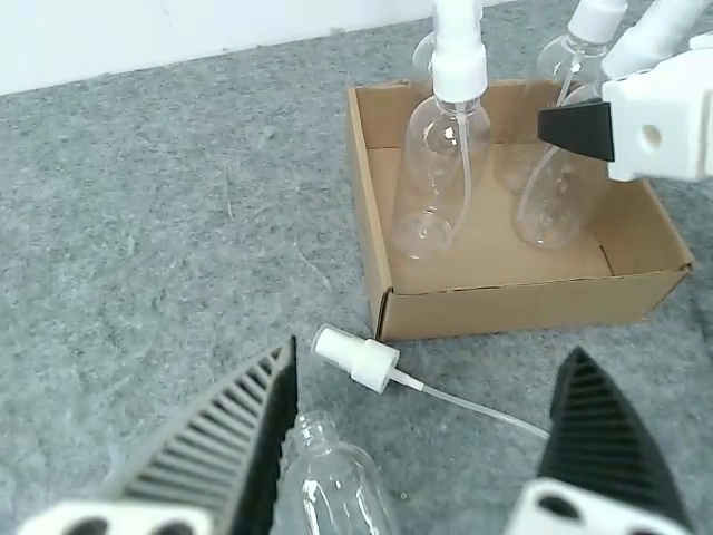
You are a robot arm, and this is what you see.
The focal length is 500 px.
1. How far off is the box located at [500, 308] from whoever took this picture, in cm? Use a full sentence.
The box located at [500, 308] appears at a camera distance of 25.0 cm.
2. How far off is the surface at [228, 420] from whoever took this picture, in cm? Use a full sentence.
The surface at [228, 420] appears at a camera distance of 9.4 cm.
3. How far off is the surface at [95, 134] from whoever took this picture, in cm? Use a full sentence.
The surface at [95, 134] appears at a camera distance of 36.2 cm.
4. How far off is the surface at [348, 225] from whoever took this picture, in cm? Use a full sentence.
The surface at [348, 225] appears at a camera distance of 31.8 cm.
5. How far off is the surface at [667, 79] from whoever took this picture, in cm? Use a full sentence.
The surface at [667, 79] appears at a camera distance of 18.0 cm.
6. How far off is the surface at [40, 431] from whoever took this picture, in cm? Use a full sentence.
The surface at [40, 431] appears at a camera distance of 23.9 cm.
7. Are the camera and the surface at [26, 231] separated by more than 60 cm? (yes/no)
No
